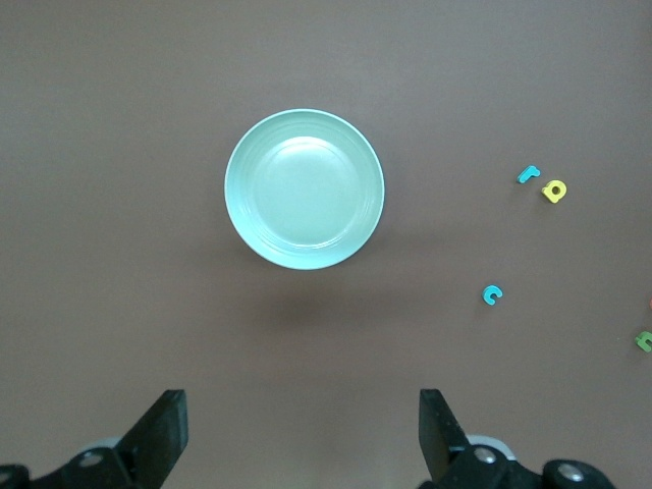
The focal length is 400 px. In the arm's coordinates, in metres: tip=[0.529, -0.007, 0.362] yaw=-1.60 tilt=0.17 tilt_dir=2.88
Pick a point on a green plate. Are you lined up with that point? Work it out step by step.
Green plate: pixel (306, 188)
Spot straight below the gripper: (332, 225)
Gap right in the image ≈ -0.032 m
Gap up in the image ≈ 0.047 m
Image right, in the arm's axes = (cos(yaw), sin(yaw)) = (cos(-1.60), sin(-1.60)) = (-0.029, -1.000)
Image up, in the arm's axes = (-sin(yaw), cos(yaw)) = (1.000, -0.029)
Move = gap right · image right + gap up · image up = -0.032 · (-0.029, -1.000) + 0.047 · (1.000, -0.029) = (0.048, 0.031) m
Goal = tip + move = (0.529, -0.007) + (0.048, 0.031) = (0.577, 0.024) m
Length of the move = √(0.048² + 0.031²) = 0.057 m
Lined up (within 0.02 m)? 0.057 ≥ 0.02, so no
